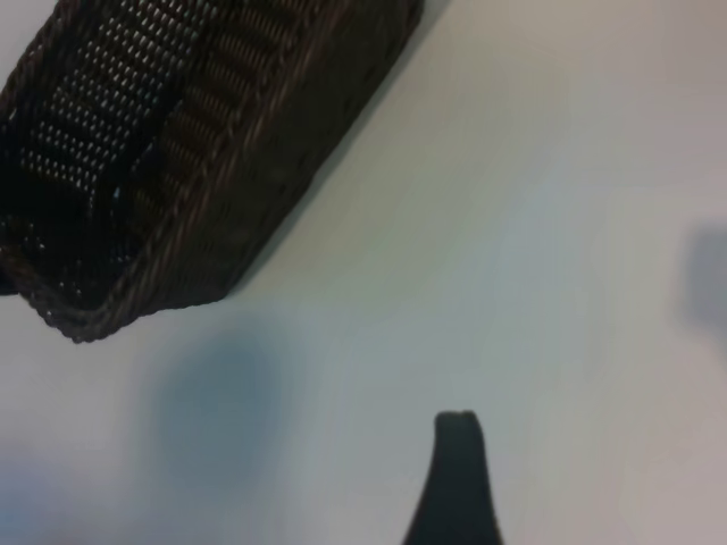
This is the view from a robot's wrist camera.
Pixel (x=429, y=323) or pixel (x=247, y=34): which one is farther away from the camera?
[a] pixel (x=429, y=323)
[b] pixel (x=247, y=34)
b

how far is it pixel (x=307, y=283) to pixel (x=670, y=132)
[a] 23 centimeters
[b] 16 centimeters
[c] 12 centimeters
a

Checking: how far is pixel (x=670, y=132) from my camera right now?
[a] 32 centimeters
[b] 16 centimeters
a

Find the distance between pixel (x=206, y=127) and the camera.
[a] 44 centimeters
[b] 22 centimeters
a

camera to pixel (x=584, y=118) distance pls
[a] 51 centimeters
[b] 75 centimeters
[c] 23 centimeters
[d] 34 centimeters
d

